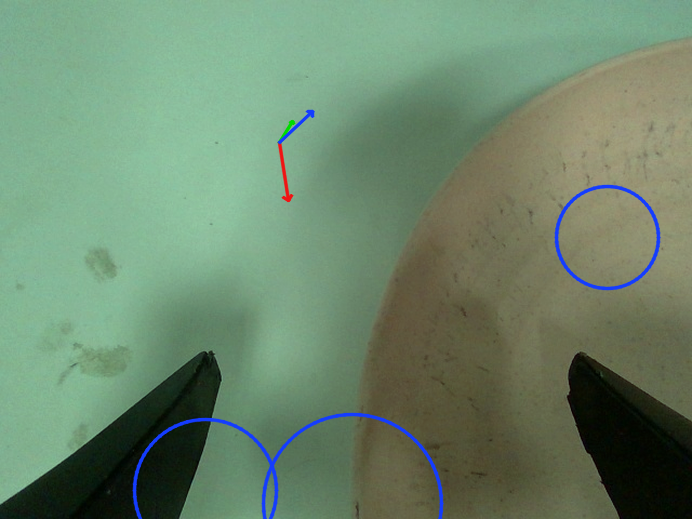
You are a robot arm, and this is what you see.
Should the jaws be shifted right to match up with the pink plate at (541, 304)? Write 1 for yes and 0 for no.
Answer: 1
